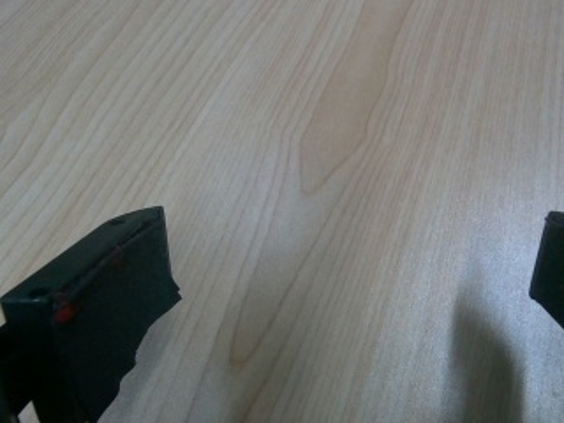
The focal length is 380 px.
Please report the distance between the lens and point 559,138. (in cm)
Estimated at 13.1 cm.
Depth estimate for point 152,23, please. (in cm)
It's 19.4 cm away.
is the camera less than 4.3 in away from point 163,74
No.
